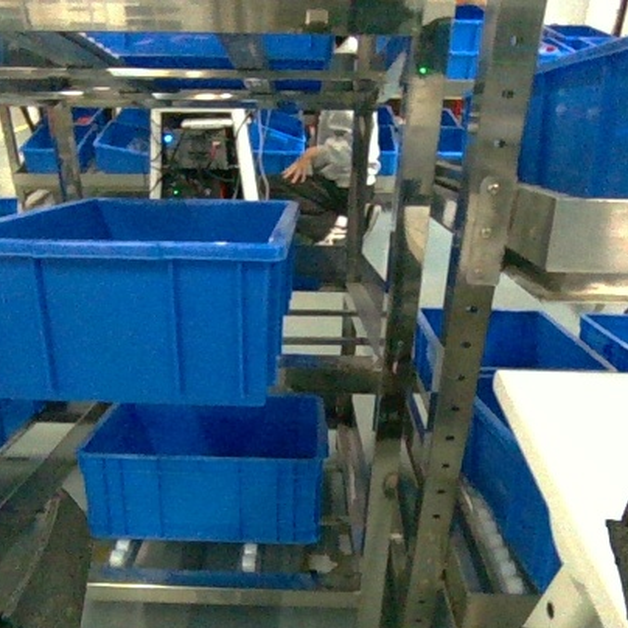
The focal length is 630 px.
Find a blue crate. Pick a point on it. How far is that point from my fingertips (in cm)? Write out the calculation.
Where the fingertips would meet: pixel (357, 529), depth ≈ 10.0 cm
Blue crate: pixel (173, 473), depth ≈ 103.0 cm
Forward = object depth - fingertip depth = 103.0 - 10.0 = 93.0 cm
Right of the fingertips ≈ -22.1 cm
Down from the fingertips ≈ 11.8 cm
Distance = √(forward² + right² + down²) = √(93.0² + (-22.1)² + 11.8²) = 96.3 cm
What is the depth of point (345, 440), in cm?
144.7
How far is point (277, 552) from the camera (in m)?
1.378
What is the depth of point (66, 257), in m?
0.572
